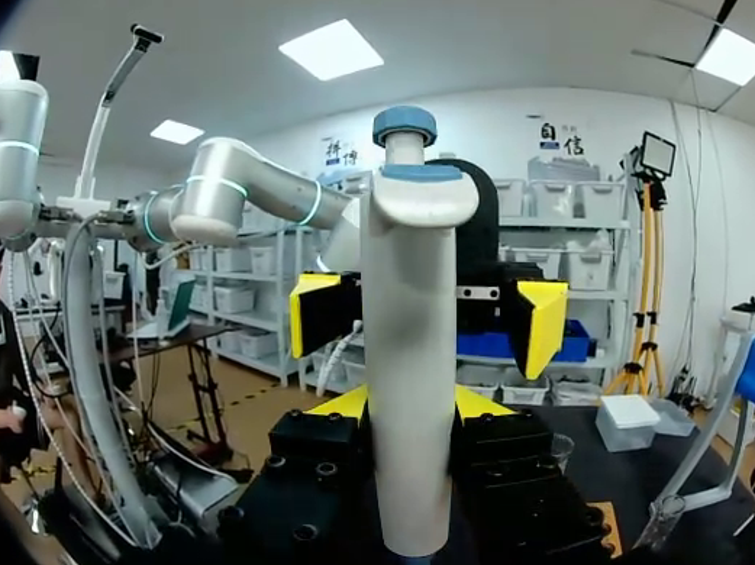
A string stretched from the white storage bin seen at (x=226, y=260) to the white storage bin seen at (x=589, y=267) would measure 310 cm.
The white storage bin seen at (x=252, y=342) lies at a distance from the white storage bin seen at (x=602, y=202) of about 305 cm.
